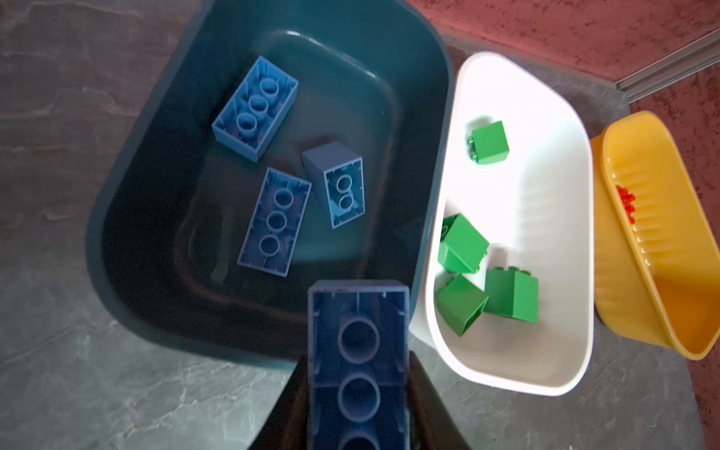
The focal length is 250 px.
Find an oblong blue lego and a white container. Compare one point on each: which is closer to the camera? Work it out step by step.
Oblong blue lego: pixel (273, 228), depth ~ 17.1 cm
White container: pixel (523, 199), depth ~ 28.7 cm
Comparison: 17.1 < 28.7
Closer: oblong blue lego
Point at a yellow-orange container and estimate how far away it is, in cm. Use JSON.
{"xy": [641, 263], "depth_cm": 24.7}
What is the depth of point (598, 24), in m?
0.339
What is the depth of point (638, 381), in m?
0.321
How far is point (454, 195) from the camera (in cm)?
25.9
